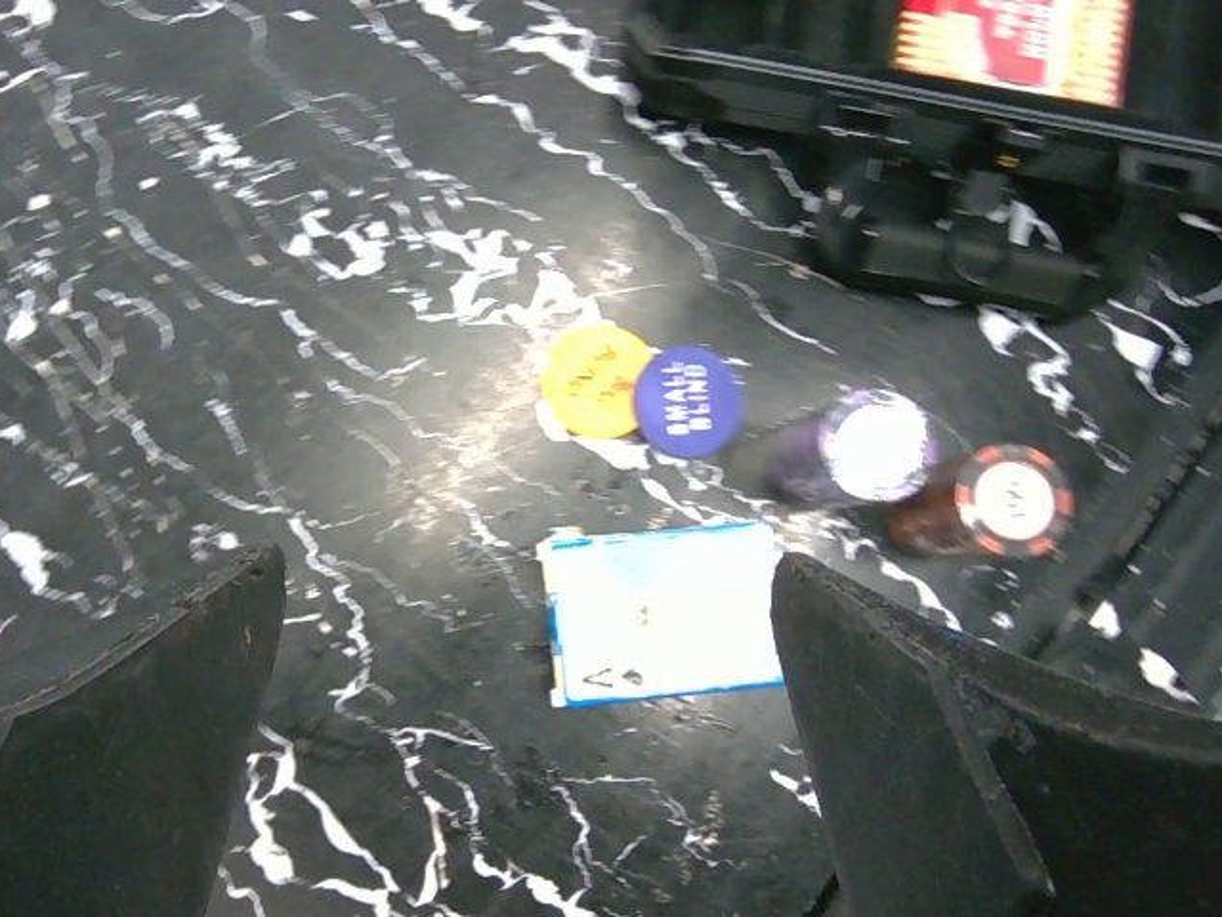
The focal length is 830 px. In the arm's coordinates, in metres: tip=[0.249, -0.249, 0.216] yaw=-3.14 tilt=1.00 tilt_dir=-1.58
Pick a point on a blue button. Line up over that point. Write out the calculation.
Blue button: pixel (690, 392)
Going straight down, the gripper lands at: (517, 569)
Offset right in the picture ≈ 0.072 m
Offset up in the picture ≈ 0.074 m
Picture right, in the arm's axes = (cos(yaw), sin(yaw)) = (cos(-3.14), sin(-3.14)) = (-1.000, -0.002)
Picture up, in the arm's axes = (-sin(yaw), cos(yaw)) = (0.002, -1.000)
Move = offset right · picture right + offset up · picture up = 0.072 · (-1.000, -0.002) + 0.074 · (0.002, -1.000) = (-0.072, -0.074) m
New position = tip + move = (0.249, -0.249) + (-0.072, -0.074) = (0.177, -0.323) m
Length of the move = √((-0.072)² + (-0.074)²) = 0.103 m
Lined up already (within 0.02 m)? 0.103 ≥ 0.02, so no
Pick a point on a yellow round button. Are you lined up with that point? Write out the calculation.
Yellow round button: pixel (600, 354)
Going straight down, the gripper lands at: (517, 569)
Offset right in the picture ≈ 0.034 m
Offset up in the picture ≈ 0.091 m
Picture right, in the arm's axes = (cos(yaw), sin(yaw)) = (cos(-3.14), sin(-3.14)) = (-1.000, -0.002)
Picture up, in the arm's axes = (-sin(yaw), cos(yaw)) = (0.002, -1.000)
Move = offset right · picture right + offset up · picture up = 0.034 · (-1.000, -0.002) + 0.091 · (0.002, -1.000) = (-0.034, -0.091) m
New position = tip + move = (0.249, -0.249) + (-0.034, -0.091) = (0.215, -0.340) m
Length of the move = √((-0.034)² + (-0.091)²) = 0.097 m
Lined up (within 0.02 m)? 0.097 ≥ 0.02, so no
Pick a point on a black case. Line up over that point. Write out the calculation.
Black case: pixel (936, 144)
Going straight down, the gripper lands at: (517, 569)
Offset right in the picture ≈ 0.170 m
Offset up in the picture ≈ 0.174 m
Picture right, in the arm's axes = (cos(yaw), sin(yaw)) = (cos(-3.14), sin(-3.14)) = (-1.000, -0.002)
Picture up, in the arm's axes = (-sin(yaw), cos(yaw)) = (0.002, -1.000)
Move = offset right · picture right + offset up · picture up = 0.170 · (-1.000, -0.002) + 0.174 · (0.002, -1.000) = (-0.170, -0.174) m
New position = tip + move = (0.249, -0.249) + (-0.170, -0.174) = (0.079, -0.423) m
Length of the move = √((-0.170)² + (-0.174)²) = 0.243 m
Lined up already (within 0.02 m)? 0.243 ≥ 0.02, so no
